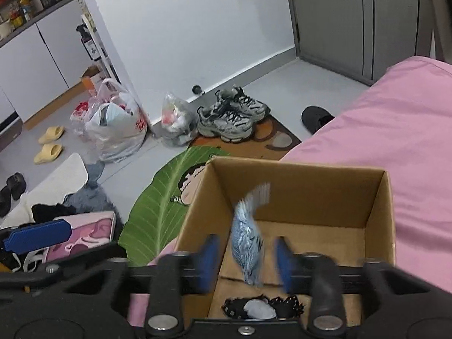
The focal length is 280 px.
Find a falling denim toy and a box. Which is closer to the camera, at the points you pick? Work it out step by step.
Falling denim toy: at (248, 240), depth ≈ 12.6 cm
Box: at (378, 212), depth ≈ 21.8 cm
Depths: 12.6 < 21.8
Answer: falling denim toy
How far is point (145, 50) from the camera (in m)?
1.04
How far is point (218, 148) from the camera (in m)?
1.13
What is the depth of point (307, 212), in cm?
27.4
